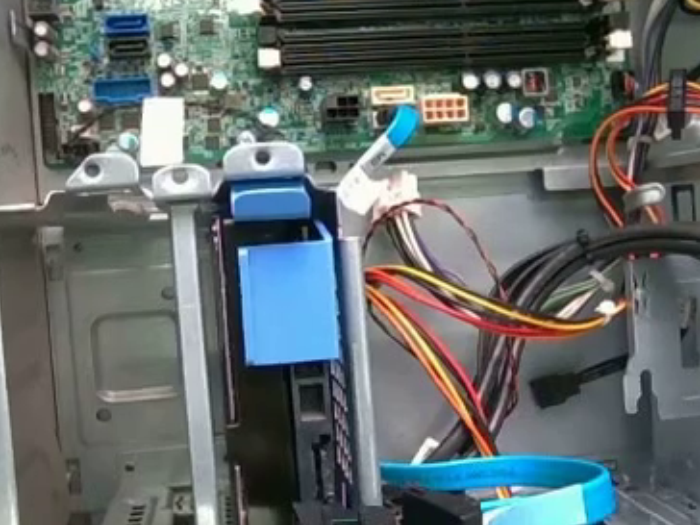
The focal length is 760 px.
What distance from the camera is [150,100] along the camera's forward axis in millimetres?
243

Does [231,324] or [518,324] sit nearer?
[231,324]

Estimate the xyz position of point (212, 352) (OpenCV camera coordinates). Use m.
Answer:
(-0.031, 0.020, 0.169)

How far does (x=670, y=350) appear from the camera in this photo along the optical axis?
0.29 meters

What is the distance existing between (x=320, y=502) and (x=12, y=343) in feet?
0.44

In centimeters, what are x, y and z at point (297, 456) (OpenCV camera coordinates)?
(-1.2, 4.4, 17.2)

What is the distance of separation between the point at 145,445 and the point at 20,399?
75mm

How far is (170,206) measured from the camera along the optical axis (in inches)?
6.44

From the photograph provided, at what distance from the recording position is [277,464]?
17.1 centimetres

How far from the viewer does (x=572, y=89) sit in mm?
325

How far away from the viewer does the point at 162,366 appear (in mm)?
314

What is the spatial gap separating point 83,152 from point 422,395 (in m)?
0.17

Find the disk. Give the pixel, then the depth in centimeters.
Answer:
(285, 299), 16.6 centimeters

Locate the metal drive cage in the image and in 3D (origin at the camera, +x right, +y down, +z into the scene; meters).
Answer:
(187,352), at (-0.036, 0.020, 0.166)

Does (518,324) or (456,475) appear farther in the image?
(518,324)

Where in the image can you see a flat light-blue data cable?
[552, 510]

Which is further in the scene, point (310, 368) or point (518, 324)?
point (518, 324)

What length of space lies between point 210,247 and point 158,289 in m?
0.15

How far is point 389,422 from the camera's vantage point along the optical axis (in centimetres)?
32.6

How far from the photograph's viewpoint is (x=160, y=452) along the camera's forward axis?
1.031 feet
